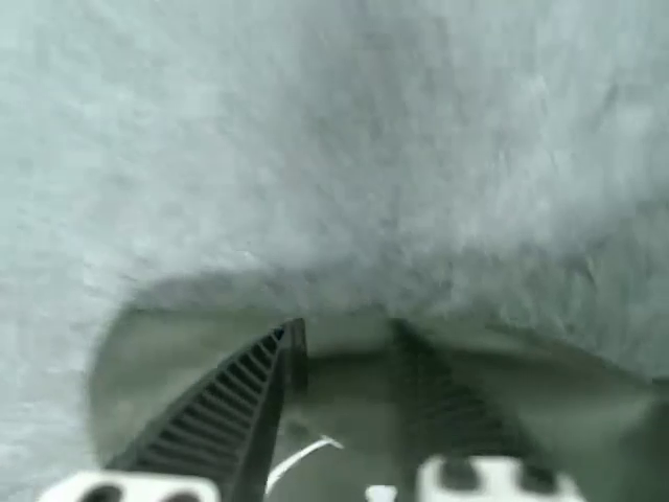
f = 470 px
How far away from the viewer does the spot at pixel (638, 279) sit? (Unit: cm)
About 20.8 cm
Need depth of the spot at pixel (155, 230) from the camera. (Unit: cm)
About 21.3 cm
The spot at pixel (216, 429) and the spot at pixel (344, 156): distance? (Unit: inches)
About 5.7 in
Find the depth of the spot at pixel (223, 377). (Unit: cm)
About 10.6 cm
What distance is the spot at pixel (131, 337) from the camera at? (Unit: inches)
About 8.3 in
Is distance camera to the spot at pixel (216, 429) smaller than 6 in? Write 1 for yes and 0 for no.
1
